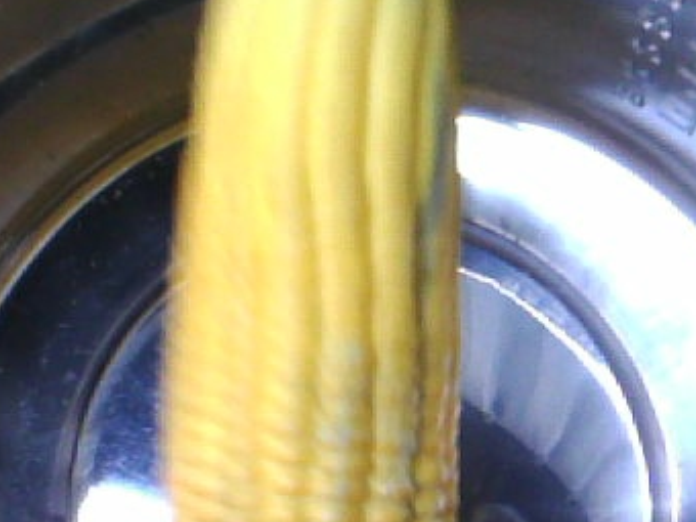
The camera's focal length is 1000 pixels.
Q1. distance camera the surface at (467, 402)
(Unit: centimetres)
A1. Roughly 19.8 centimetres from the viewpoint.

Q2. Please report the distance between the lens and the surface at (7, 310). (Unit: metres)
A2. The camera is 0.205 metres from the surface at (7, 310).

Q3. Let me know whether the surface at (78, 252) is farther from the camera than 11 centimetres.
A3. Yes.

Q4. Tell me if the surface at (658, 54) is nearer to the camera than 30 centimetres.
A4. Yes.

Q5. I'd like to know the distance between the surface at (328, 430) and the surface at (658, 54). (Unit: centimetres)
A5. Best guess: 10.0 centimetres.

